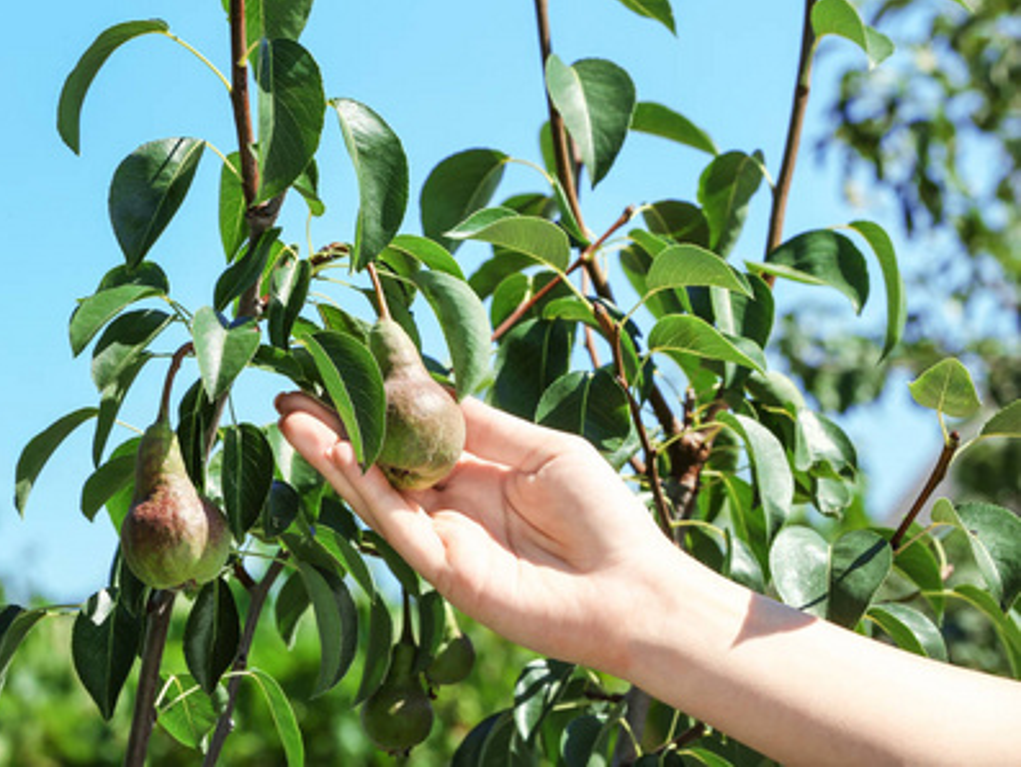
Input: Measure the straight-line distance from the pear on branch at (171, 518) to the green leaf at (374, 178). In centimetres, please. Use a full sentence.
Output: The pear on branch at (171, 518) and the green leaf at (374, 178) are 17.3 cm apart.
Input: How far off is the spot at (528, 523) from whoever took this picture in centimetres? Use a full sentence.
Output: The spot at (528, 523) is at a depth of 100.5 cm.
Input: Report the depth value at the green leaf at (374, 178). In centimetres, please. Use a full sentence.
Output: The z-distance from the camera to the green leaf at (374, 178) is 89.6 cm.
Input: What's the camera's distance to the pear on branch at (171, 518) in centimetres? Use a full sentence.
Output: The pear on branch at (171, 518) has a depth from the camera of 87.6 cm.
